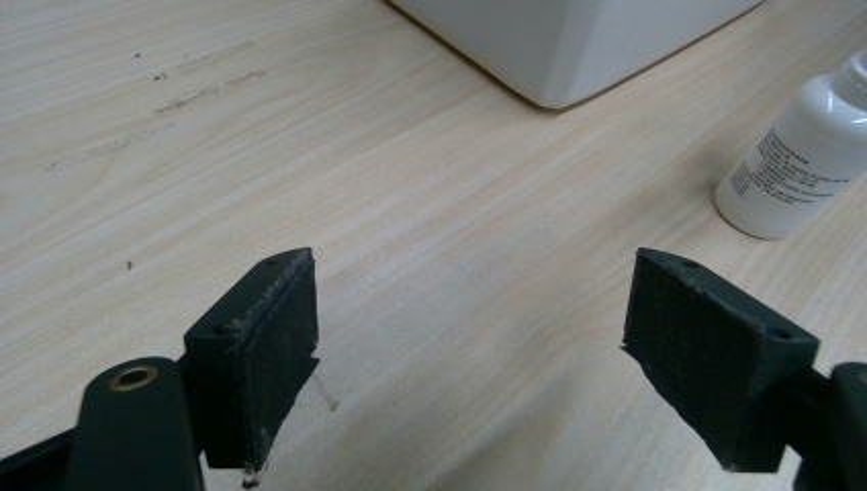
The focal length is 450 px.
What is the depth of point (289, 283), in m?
0.082
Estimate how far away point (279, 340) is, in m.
0.077
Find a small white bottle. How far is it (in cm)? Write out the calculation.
Position in the image: (804, 160)
Endpoints: (777, 119), (850, 181)
Apparent size = √((850 - 777)² + (181 - 119)²) = 96 px
Actual size ≈ 2.9 cm
Distance from the camera = focal length × actual size / apparent size = 450 × 2.9 / 96 = 13.6 cm
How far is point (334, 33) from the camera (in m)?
0.236
